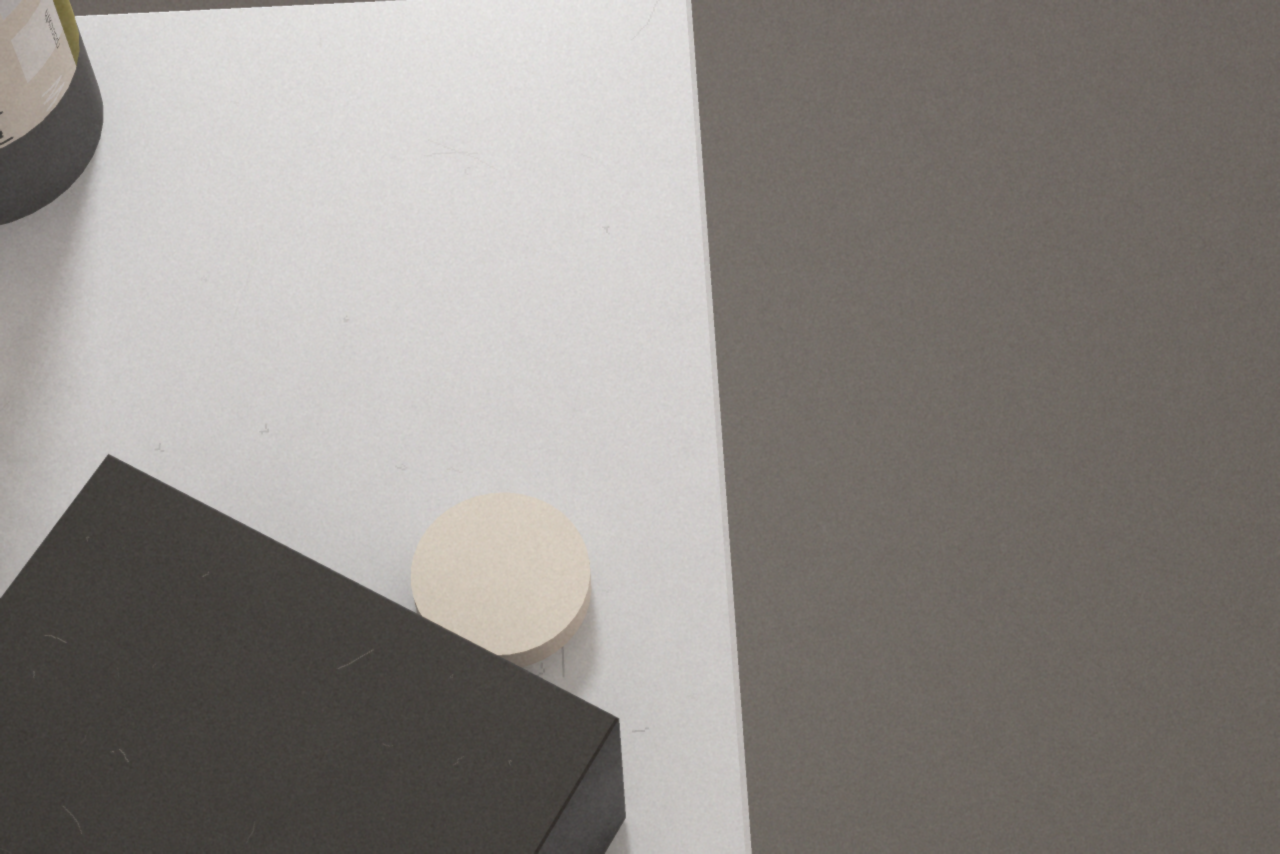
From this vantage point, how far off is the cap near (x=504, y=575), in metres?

Somewhere near 0.773 m.

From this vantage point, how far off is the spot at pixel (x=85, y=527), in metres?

Somewhere near 0.706 m.

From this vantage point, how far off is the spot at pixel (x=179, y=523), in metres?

Somewhere near 0.706 m.

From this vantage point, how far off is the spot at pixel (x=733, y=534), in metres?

Somewhere near 1.715 m.

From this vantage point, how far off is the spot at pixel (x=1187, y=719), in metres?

Somewhere near 1.643 m.

